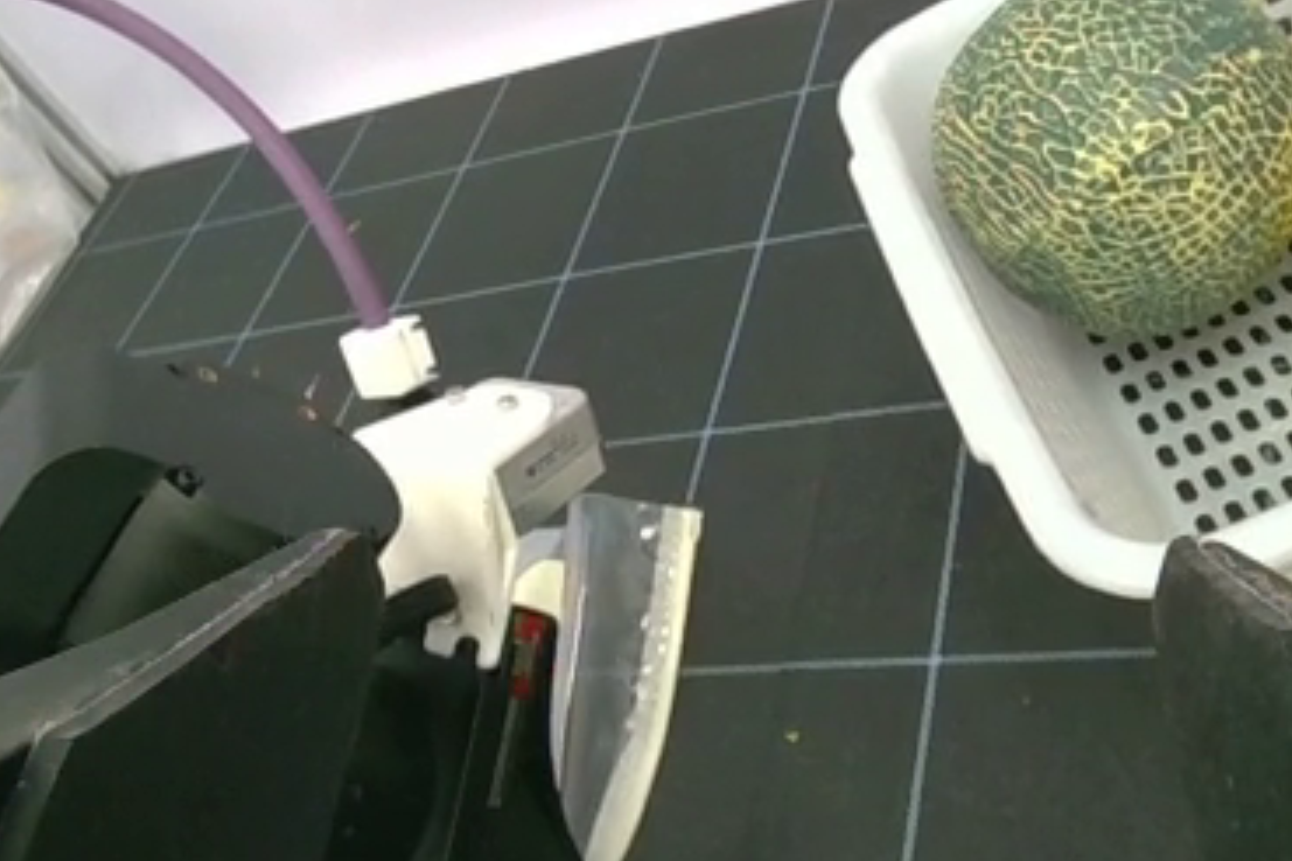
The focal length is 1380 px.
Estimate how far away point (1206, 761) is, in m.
0.133
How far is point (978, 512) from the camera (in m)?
0.466
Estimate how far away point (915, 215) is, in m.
0.411
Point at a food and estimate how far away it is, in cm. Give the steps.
Position in the image: (1125, 141)
Edges: (987, 18), (1272, 272)
Span in the image = √((1272 − 987)² + (272 − 18)²) = 382 px
True span ≈ 11.4 cm
Depth = focal length × true span ÷ span in the image = 1380 × 11.4 ÷ 382 = 41.2 cm
